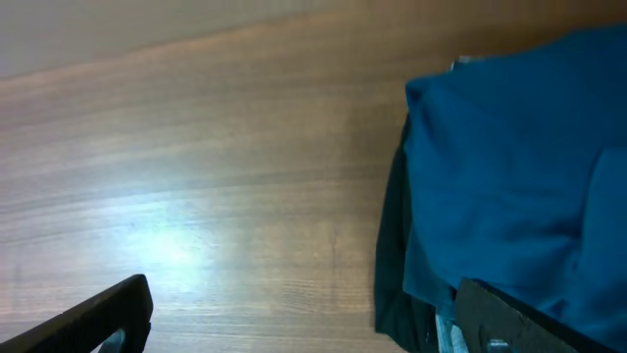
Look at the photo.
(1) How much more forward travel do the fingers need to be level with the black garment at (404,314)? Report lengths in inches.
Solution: 6.0 in
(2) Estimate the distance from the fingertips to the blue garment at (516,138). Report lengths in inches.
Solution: 8.0 in
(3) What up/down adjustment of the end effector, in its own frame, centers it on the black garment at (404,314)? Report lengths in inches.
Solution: down 7.0 in
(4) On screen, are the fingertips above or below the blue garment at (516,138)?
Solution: below
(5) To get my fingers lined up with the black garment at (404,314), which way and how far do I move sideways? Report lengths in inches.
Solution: right 3.5 in
